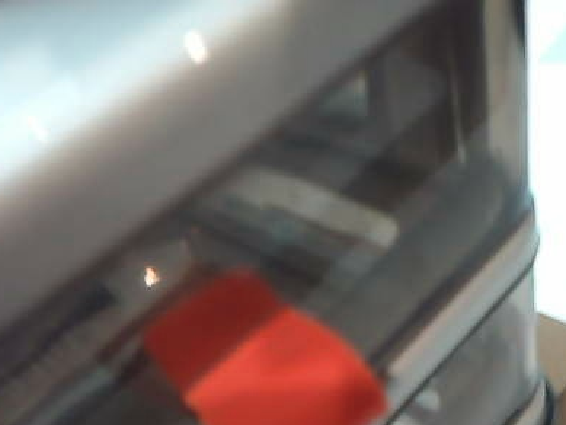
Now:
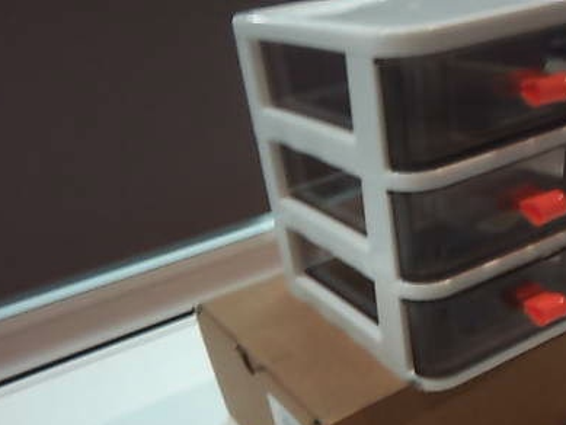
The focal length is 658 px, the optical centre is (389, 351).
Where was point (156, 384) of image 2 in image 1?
out of view
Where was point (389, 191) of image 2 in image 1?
out of view
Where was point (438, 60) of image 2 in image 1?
out of view
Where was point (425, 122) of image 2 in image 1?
out of view
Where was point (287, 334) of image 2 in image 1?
out of view
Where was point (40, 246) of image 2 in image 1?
out of view
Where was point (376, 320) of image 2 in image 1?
out of view
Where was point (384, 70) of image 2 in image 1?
out of view
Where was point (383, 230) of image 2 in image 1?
out of view
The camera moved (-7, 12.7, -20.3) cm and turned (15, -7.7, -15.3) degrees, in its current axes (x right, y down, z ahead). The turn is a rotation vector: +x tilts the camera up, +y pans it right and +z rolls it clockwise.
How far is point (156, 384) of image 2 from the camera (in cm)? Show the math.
In image 1: out of view, so can't triangulate
Depth ≈ 51.7 cm
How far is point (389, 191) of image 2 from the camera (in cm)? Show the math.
In image 1: out of view, so can't triangulate
Depth ≈ 27.5 cm
